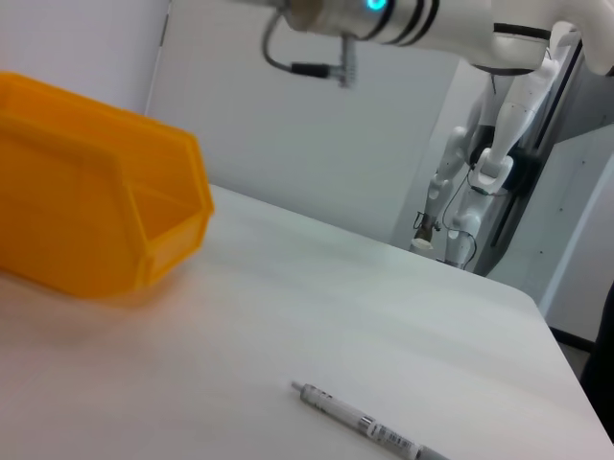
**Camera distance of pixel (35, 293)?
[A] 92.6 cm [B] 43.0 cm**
B

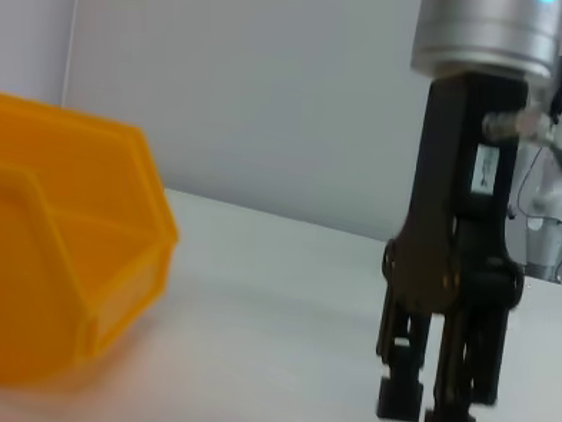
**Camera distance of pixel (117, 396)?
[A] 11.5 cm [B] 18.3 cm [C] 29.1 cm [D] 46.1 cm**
D

